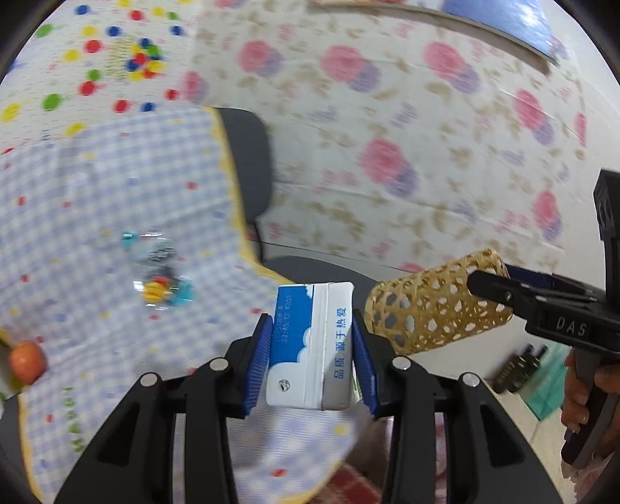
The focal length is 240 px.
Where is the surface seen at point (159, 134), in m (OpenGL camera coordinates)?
(-0.274, 0.232, -0.328)

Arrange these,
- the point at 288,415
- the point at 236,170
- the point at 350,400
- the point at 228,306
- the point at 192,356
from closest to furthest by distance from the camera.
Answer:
the point at 350,400, the point at 288,415, the point at 192,356, the point at 228,306, the point at 236,170

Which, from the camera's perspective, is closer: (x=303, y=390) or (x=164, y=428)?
(x=164, y=428)

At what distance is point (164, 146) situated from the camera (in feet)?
1.111

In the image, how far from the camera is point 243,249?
0.504 meters

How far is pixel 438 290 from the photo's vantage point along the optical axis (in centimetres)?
17.8

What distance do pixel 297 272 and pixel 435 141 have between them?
0.441 m

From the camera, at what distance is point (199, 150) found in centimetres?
39.1

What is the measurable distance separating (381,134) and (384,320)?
1.519ft

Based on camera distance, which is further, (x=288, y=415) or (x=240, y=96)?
(x=240, y=96)

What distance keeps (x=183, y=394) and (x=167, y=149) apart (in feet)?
1.418

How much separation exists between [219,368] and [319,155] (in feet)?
1.896

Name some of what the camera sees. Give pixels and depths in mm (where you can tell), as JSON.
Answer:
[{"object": "apple", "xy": [27, 360]}, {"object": "carton", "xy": [310, 344], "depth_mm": 105}]

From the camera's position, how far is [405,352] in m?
0.190

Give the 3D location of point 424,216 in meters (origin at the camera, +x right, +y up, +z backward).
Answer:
(0.287, 0.114, -0.542)

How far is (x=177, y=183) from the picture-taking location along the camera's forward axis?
370mm

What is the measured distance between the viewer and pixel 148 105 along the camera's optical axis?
454 mm

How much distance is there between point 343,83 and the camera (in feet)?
1.495
